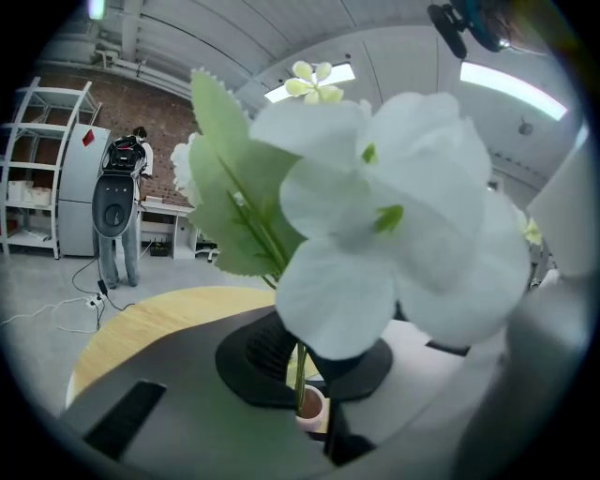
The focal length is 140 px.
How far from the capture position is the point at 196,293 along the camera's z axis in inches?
12.73

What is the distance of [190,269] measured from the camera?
157.4 centimetres

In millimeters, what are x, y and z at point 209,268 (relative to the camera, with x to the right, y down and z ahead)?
(-1246, 462, 1762)

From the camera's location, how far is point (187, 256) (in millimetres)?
1794

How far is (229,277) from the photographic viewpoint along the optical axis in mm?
1712

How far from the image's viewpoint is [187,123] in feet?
5.023

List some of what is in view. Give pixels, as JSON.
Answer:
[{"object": "stems", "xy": [301, 361]}]

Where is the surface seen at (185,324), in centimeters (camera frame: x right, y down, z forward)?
(-23.5, 18.5, 21.6)

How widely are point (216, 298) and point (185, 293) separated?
0.086 m

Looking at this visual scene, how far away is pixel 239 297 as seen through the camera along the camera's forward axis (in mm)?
379

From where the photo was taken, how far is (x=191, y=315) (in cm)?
24.8

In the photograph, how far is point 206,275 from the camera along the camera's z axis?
1599 millimetres
